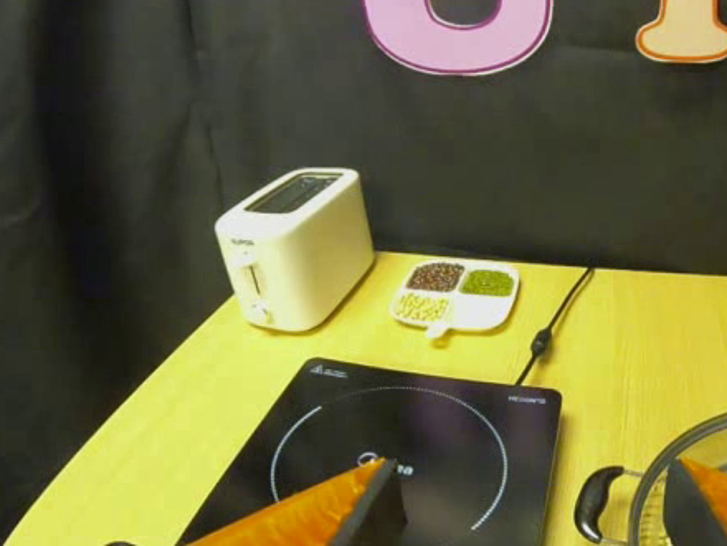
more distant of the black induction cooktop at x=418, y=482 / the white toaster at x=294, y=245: the white toaster
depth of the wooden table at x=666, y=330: 541 mm
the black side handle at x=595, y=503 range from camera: 300 mm
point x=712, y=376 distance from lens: 459 mm
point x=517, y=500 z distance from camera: 347 mm
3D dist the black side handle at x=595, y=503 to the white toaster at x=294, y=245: 437 mm
